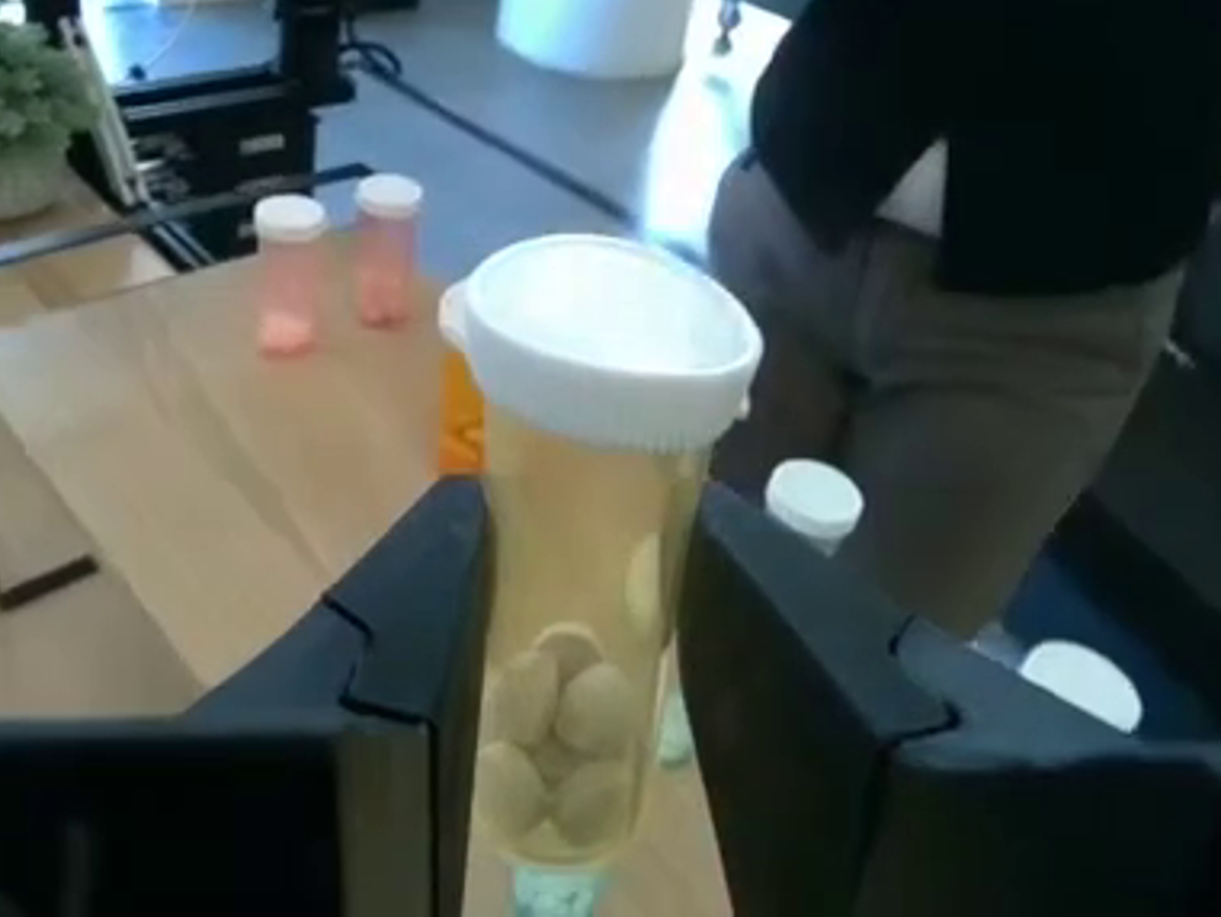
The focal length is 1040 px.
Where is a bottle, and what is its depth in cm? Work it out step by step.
Position in the image: (386, 193)
Edge pixels: (389, 174), (389, 325)
Apparent size = 325 − 174 = 151 px
True size ≈ 6.4 cm
Distance = focal length × true size ÷ apparent size = 1040 × 6.4 ÷ 151 = 44.1 cm
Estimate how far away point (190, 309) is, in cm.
47.9
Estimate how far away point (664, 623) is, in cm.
10.0
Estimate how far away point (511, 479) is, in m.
0.095
